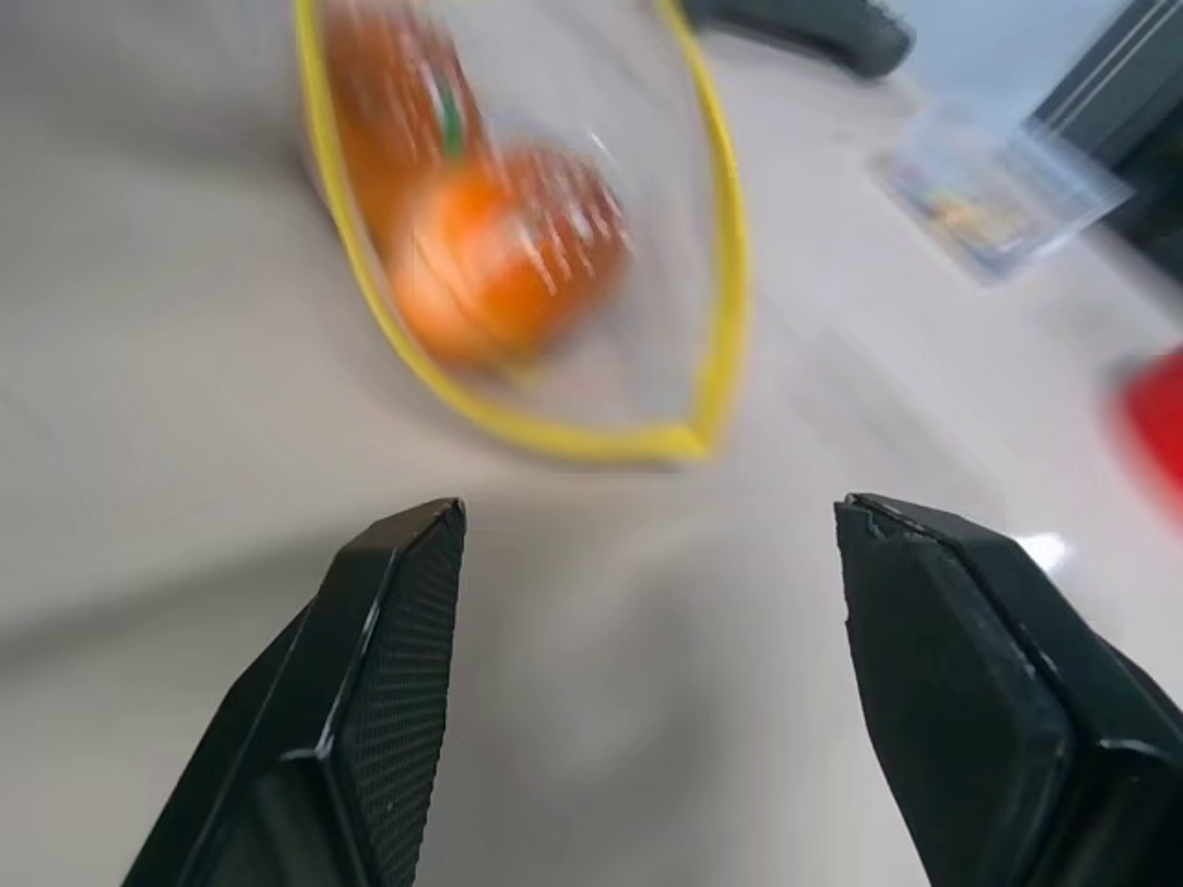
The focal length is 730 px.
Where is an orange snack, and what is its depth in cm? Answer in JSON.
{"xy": [514, 244], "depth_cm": 16.9}
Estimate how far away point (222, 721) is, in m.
0.061
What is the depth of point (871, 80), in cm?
50.8
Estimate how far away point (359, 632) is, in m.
0.067
